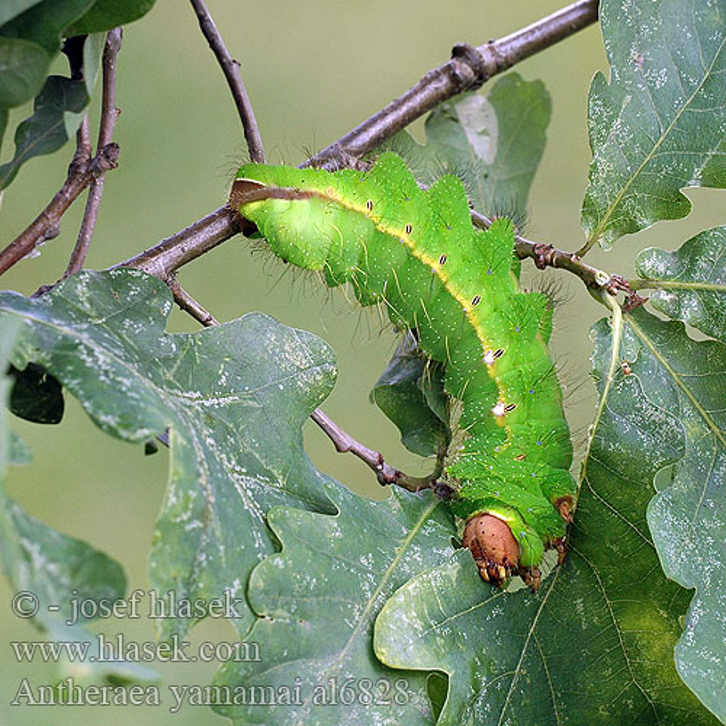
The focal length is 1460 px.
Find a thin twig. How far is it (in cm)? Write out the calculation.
Pixel: (318, 415)
Endpoints: (167, 282), (426, 488)
Size in the image = sqrt((426 - 167)^2 + (488 - 282)^2) = 331 px
Real size ≈ 4.6 cm
Distance = focal length * real size / size in the image = 1460 * 4.6 / 331 = 20.3 cm
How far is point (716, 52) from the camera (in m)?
0.202
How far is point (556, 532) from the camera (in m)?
0.194
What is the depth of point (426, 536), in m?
0.187
